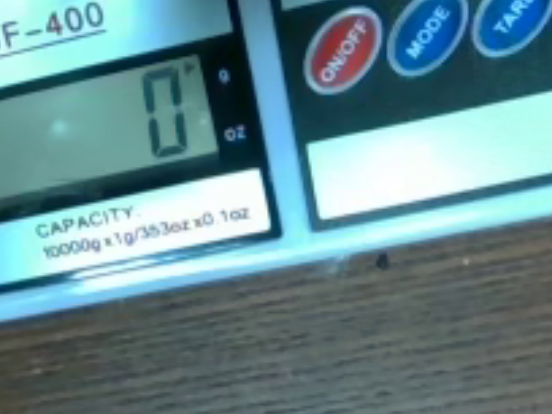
Operator: Give the depth of the white scale @ (263,71) relative to the camera.
[a] 15.8 cm
[b] 10.8 cm
Robot: [a] 15.8 cm
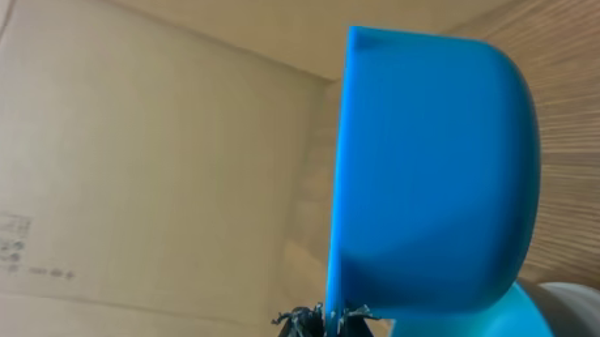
Operator: Give the depth of the spot at (225,197) relative to the camera.
[a] 103.1 cm
[b] 47.5 cm
[c] 485.3 cm
[d] 223.7 cm
Robot: [a] 103.1 cm
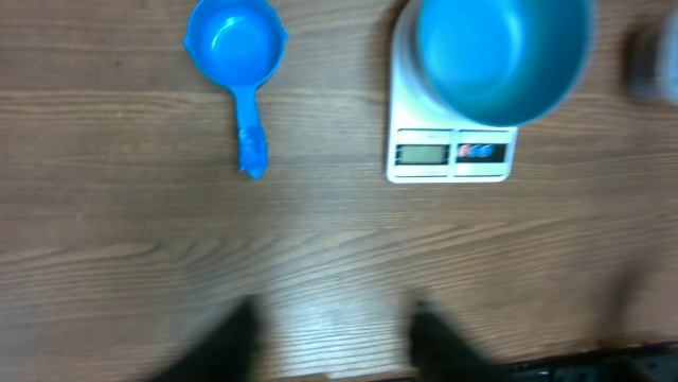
Operator: Give the depth of the scoop @ (235,45) relative to the camera.
[a] 35.8 cm
[b] 20.4 cm
Robot: [a] 35.8 cm
